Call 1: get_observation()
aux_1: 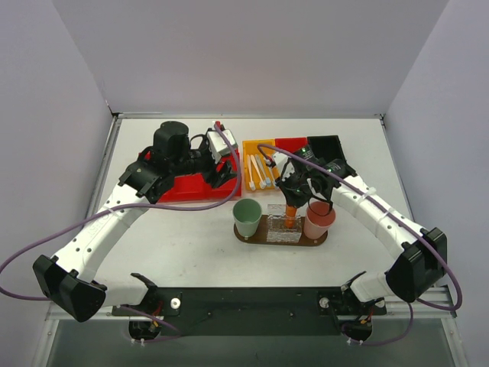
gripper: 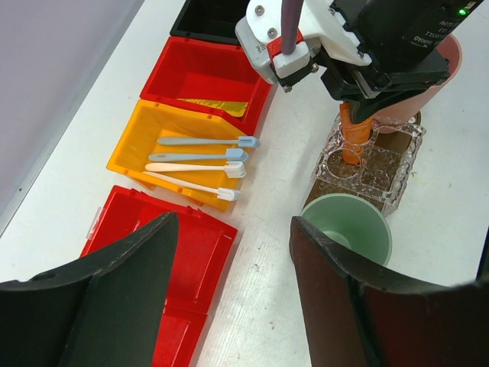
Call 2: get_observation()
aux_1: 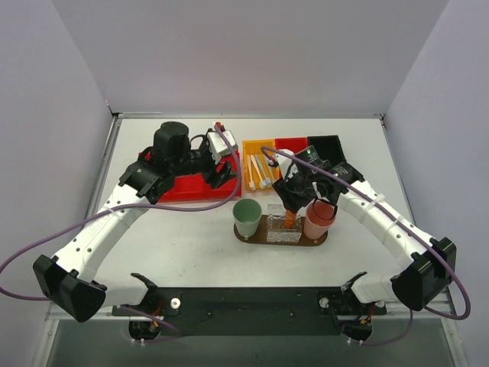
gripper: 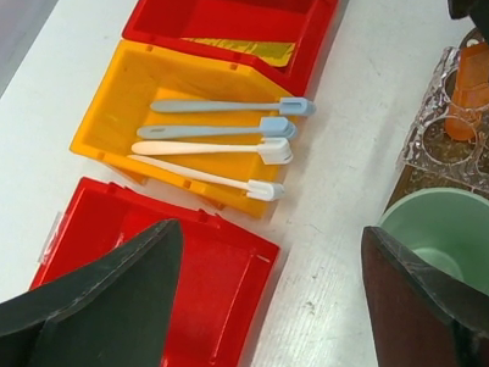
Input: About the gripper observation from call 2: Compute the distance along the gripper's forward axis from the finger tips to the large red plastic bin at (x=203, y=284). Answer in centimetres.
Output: 12.7 cm.
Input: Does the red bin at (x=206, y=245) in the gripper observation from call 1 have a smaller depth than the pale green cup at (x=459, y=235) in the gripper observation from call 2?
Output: Nope.
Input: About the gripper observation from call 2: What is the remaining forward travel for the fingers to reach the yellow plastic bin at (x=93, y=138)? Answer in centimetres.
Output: 22.7 cm.
